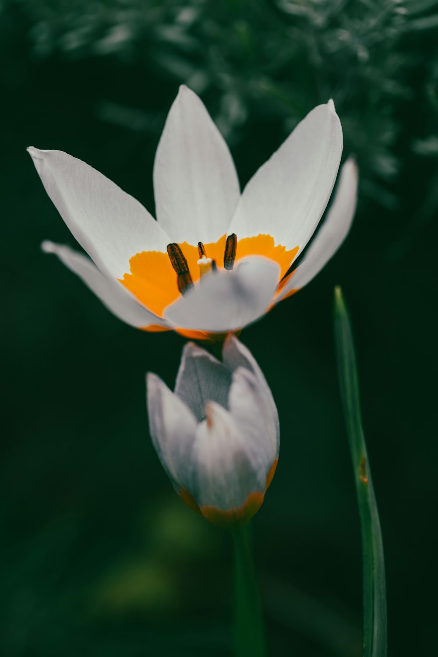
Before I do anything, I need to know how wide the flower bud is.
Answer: 0.9 in.
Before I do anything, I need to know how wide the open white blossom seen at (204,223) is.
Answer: 2.6 in.
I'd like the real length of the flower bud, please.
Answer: 1.3 in.
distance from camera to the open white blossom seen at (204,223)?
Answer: 8.3 in.
